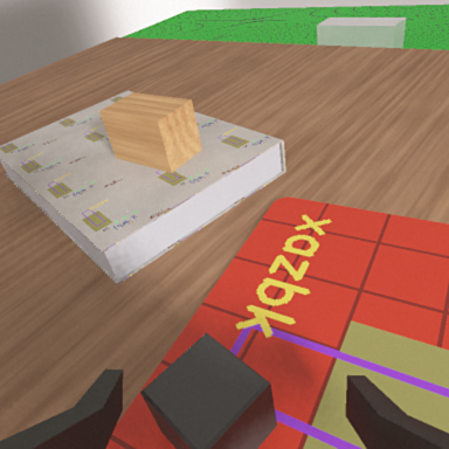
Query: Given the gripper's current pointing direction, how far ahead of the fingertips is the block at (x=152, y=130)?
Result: 12.1 cm in the pointing direction.
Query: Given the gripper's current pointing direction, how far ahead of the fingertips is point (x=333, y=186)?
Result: 13.5 cm in the pointing direction.
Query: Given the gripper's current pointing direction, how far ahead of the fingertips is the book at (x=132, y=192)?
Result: 12.3 cm in the pointing direction.
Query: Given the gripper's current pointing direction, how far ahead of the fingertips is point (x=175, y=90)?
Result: 34.1 cm in the pointing direction.
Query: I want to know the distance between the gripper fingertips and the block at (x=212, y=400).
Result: Something like 1.0 cm.
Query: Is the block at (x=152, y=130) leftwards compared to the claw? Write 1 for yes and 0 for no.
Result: 1
